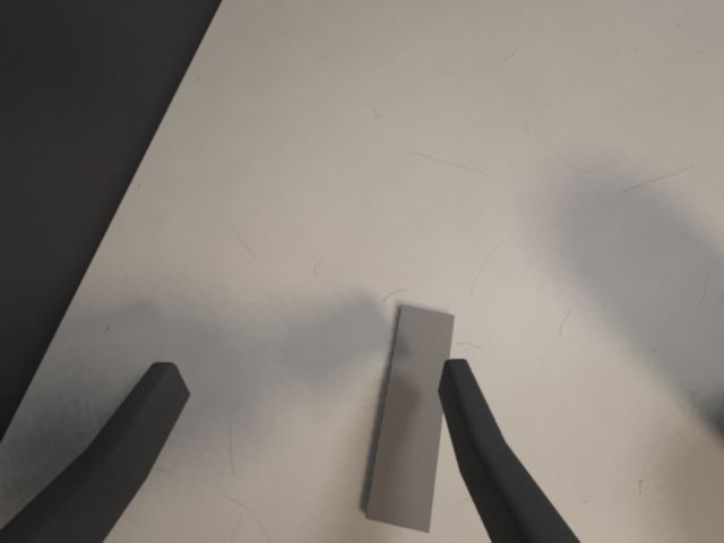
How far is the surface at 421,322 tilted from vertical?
90 deg
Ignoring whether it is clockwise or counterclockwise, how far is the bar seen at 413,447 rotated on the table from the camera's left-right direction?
78 deg
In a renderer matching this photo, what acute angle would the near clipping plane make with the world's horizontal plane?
16 deg
